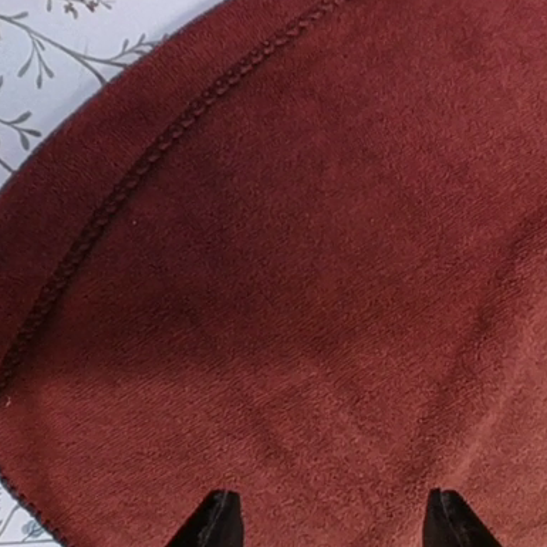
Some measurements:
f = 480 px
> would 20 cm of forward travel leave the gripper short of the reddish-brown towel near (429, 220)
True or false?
false
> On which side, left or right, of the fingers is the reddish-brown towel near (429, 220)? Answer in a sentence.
To center on the reddish-brown towel near (429, 220), the arm must translate right.
